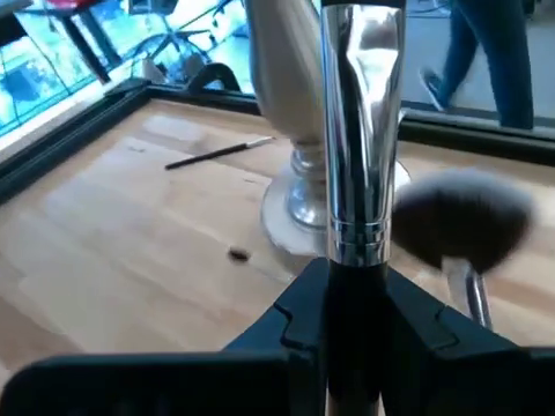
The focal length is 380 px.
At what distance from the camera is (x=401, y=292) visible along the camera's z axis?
0.079 metres

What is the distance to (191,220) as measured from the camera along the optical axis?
38.6 centimetres

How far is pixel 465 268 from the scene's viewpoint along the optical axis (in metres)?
0.145

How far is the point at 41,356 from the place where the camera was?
0.319 metres

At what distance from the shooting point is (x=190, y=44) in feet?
9.388

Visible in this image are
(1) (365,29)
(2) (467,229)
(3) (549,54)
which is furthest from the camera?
(3) (549,54)

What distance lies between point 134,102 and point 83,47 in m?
1.985

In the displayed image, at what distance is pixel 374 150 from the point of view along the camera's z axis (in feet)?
0.233

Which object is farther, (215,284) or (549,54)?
(549,54)

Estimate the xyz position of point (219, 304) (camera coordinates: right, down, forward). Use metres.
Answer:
(-0.045, 0.076, 0.301)

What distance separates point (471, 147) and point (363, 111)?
12.32 inches

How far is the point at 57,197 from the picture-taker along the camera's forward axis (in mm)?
502

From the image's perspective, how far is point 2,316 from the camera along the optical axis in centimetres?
36.7

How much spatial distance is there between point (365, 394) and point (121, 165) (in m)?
0.490

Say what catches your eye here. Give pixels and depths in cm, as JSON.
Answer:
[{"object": "silver ferrule", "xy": [357, 127], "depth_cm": 7.0}]

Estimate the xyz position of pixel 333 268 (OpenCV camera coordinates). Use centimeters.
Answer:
(1.2, 1.3, 8.1)

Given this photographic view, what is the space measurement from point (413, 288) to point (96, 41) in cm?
328.0

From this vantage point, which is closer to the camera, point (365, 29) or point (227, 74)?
point (365, 29)
